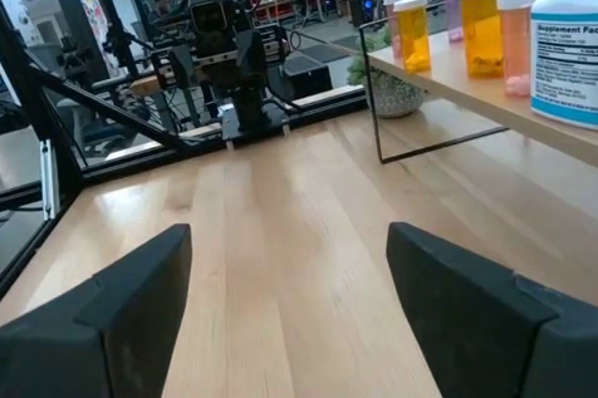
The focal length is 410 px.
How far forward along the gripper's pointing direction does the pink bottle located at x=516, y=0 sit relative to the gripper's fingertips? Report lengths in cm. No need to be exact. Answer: 16 cm
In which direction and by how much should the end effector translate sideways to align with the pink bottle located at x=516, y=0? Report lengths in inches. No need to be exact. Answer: right by 5 in
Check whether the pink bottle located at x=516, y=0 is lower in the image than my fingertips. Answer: no
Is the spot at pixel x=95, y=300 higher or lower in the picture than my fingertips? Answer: lower
